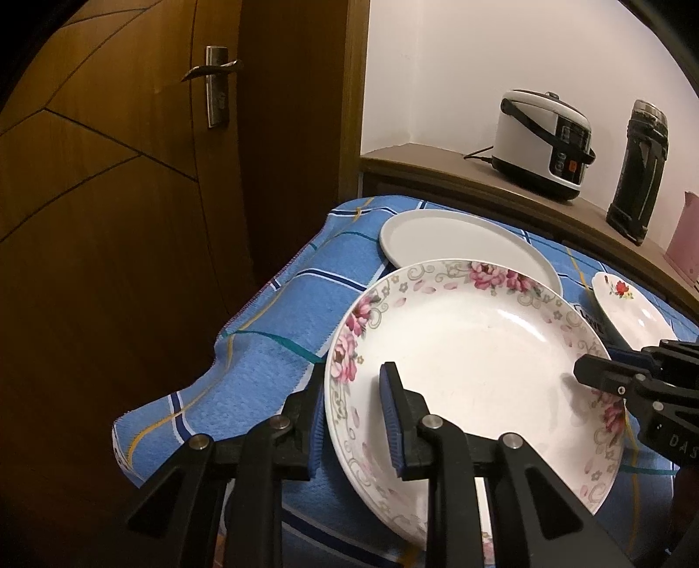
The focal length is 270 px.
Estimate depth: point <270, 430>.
About 71mm.

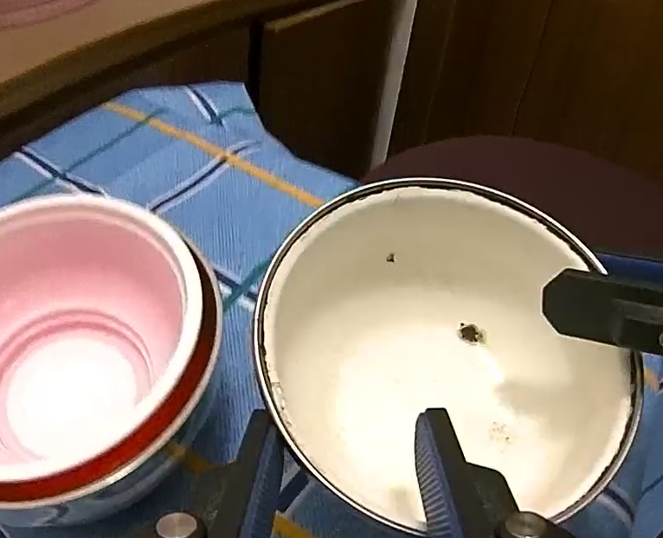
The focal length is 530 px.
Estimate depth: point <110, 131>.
About 344mm.

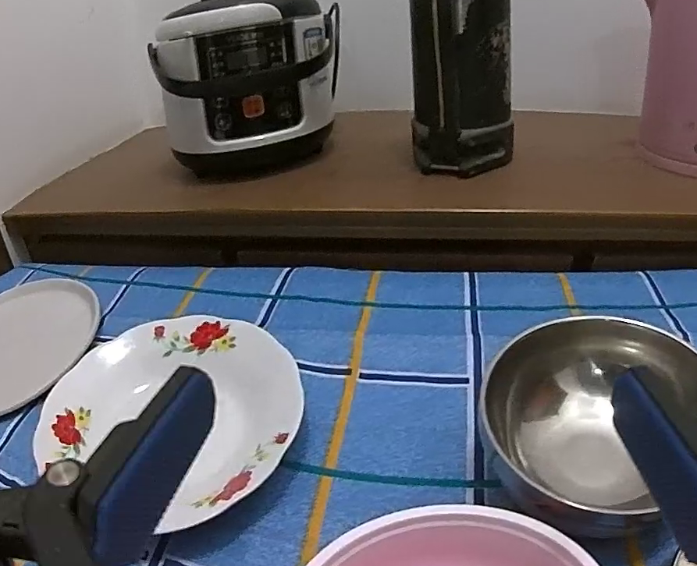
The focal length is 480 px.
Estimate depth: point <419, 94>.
About 450mm.

